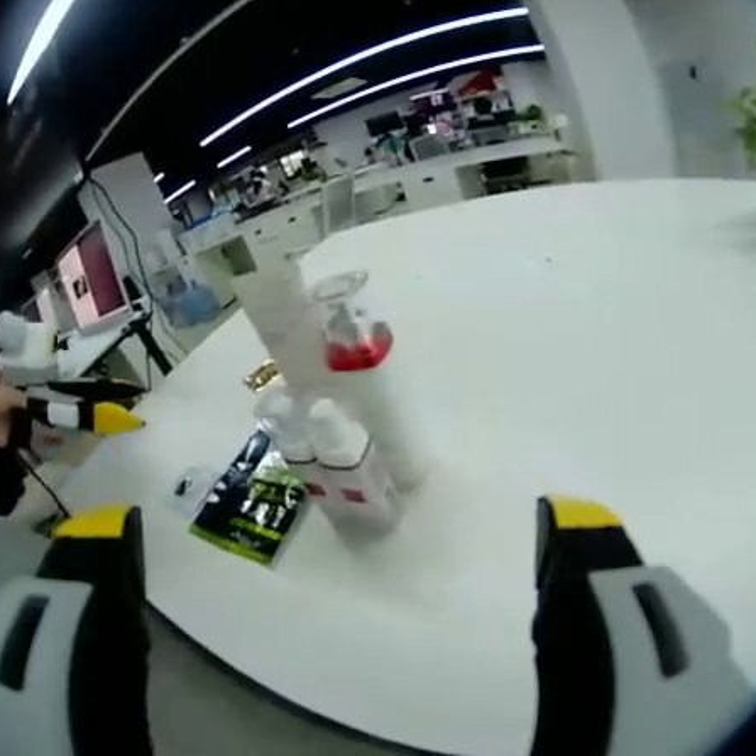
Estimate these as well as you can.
> Measure the width of the shorter white bottle at (354,472) from the image. (Unit: centimeters)
roughly 3.4cm
> Tell me how far into the scene the tall bottle at (359,340) sits, measured from the camera. (Unit: centimeters)
roughly 21.0cm
> So how far away from us is the shorter white bottle at (354,472) in this picture (centimeters)?
roughly 19.8cm
